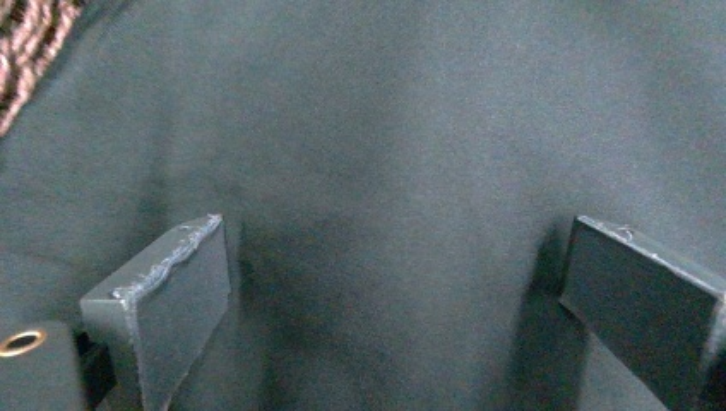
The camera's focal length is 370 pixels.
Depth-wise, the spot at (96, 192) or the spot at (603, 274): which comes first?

The spot at (603, 274)

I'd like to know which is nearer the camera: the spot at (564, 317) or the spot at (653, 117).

The spot at (564, 317)

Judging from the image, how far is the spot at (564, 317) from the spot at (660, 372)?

1.1 in

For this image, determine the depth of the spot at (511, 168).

4.5 in

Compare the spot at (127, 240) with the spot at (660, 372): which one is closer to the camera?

The spot at (660, 372)

